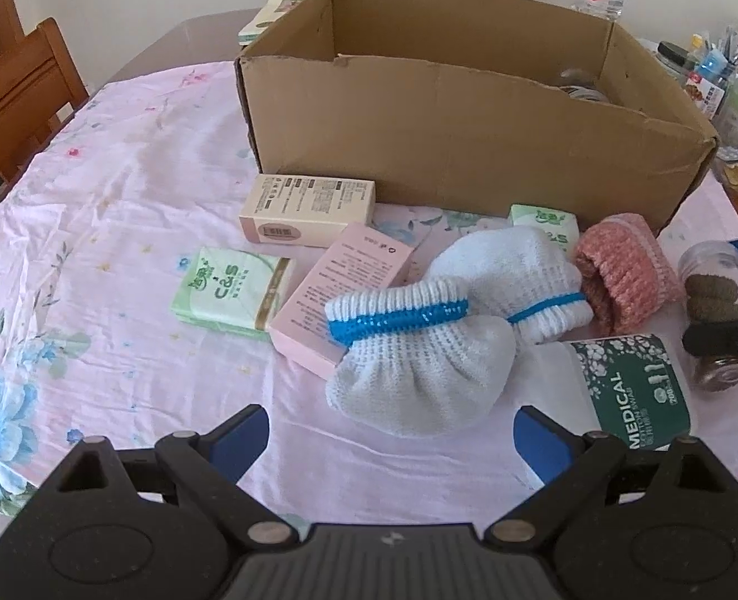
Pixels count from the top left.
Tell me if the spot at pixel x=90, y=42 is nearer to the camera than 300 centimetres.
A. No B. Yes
B
